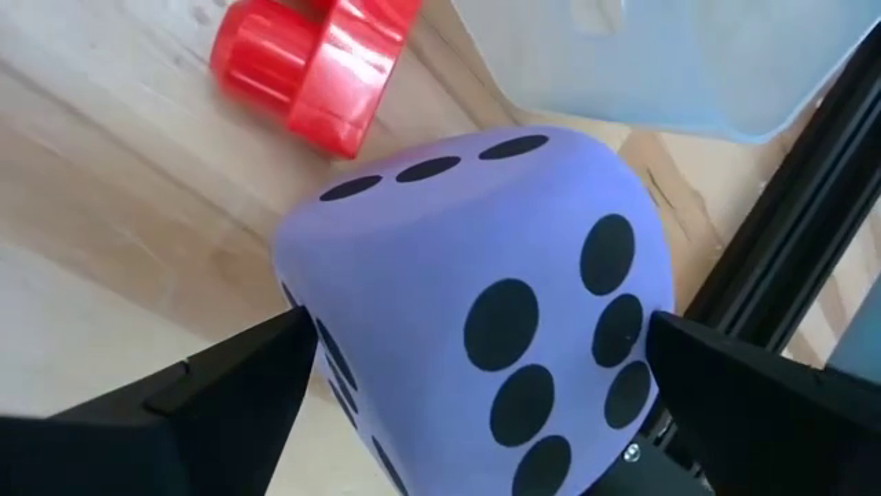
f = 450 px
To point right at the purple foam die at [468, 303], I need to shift 1 cm to the left and 2 cm up.
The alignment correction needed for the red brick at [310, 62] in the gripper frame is 4 cm to the left and 6 cm up.
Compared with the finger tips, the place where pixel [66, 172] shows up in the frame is higher.
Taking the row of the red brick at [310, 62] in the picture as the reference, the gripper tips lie below it.
